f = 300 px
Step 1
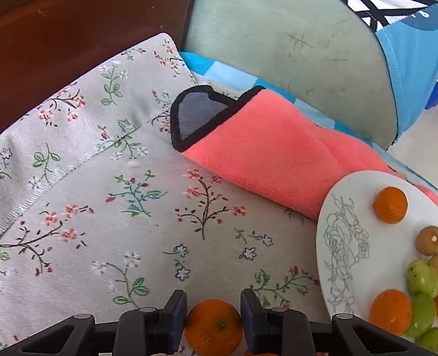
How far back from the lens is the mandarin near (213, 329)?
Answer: 0.126 metres
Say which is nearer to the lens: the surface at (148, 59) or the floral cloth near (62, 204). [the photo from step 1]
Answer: the floral cloth near (62, 204)
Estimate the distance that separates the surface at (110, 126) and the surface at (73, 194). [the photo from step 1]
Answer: 0.067 metres
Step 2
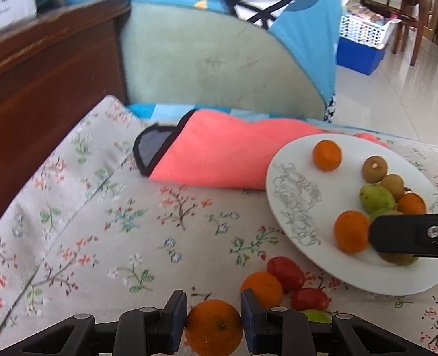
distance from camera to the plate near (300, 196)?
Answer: 0.271 metres
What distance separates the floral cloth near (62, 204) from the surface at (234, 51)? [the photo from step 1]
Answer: 0.295 metres
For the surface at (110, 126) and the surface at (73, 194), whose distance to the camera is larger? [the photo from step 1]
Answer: the surface at (110, 126)
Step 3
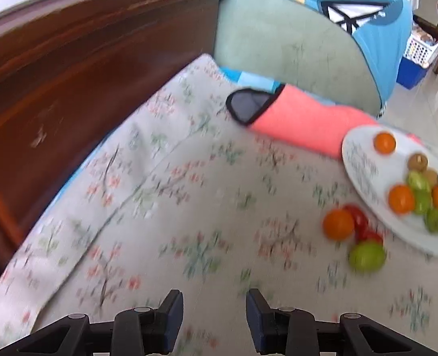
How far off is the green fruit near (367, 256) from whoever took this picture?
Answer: 0.225 metres
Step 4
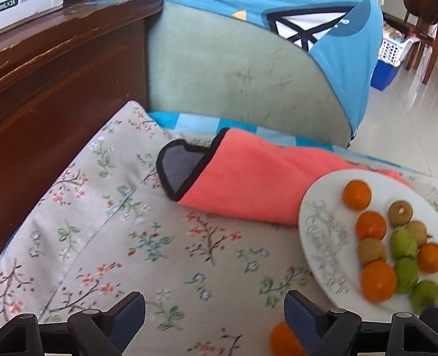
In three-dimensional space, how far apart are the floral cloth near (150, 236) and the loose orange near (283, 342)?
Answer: 0.147 metres
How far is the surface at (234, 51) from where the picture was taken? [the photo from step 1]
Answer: 0.379 metres
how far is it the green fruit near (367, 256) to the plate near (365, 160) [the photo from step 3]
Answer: 0.153 metres
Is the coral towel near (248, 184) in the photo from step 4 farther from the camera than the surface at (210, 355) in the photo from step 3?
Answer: yes
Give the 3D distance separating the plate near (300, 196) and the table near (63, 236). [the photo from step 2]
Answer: 0.225 metres
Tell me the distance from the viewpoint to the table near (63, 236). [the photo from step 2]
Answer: 0.249 metres
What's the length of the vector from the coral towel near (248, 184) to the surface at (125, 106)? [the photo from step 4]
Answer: 0.193 metres
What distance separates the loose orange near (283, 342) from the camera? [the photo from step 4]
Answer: 0.175 metres
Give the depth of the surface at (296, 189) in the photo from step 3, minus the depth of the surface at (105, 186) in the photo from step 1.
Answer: 0.093 metres
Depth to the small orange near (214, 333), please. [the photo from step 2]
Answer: 0.127 metres
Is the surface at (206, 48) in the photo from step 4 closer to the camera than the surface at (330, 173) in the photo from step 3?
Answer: no
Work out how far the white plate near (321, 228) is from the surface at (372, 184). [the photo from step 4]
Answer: 0.108 metres
